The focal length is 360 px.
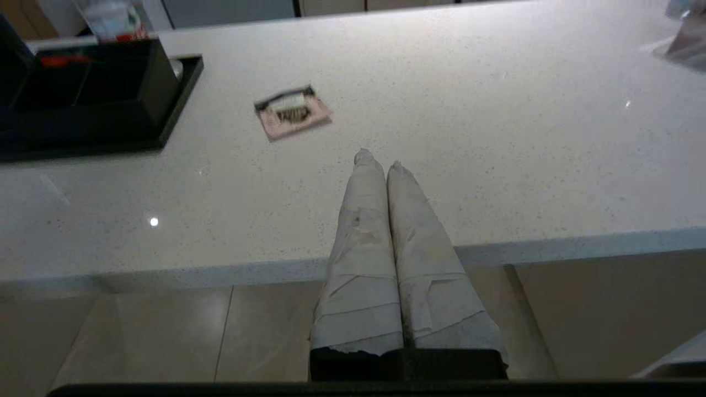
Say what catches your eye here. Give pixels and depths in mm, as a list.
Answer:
- pale-pink sachet (293, 112): 494 mm

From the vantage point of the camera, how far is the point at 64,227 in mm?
380

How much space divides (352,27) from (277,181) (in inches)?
16.97

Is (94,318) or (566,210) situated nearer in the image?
(566,210)

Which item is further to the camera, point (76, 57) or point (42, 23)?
point (42, 23)

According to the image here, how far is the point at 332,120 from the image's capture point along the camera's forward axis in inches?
18.97

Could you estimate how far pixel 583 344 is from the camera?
851 mm

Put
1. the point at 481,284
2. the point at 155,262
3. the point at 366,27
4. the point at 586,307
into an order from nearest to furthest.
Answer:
the point at 155,262
the point at 366,27
the point at 586,307
the point at 481,284

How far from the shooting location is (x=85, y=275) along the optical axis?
33.9 centimetres

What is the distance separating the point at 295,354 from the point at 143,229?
37.14 inches

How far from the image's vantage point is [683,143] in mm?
410

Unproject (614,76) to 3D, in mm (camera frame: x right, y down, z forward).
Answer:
(378, -183, 516)

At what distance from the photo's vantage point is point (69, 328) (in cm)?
123.0

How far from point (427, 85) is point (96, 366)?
137.5 cm

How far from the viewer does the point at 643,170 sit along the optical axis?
0.385 metres

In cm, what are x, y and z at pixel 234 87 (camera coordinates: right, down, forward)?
(-19.1, -17.9, 56.0)

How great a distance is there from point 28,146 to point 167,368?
960 millimetres

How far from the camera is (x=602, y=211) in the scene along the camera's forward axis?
0.352m
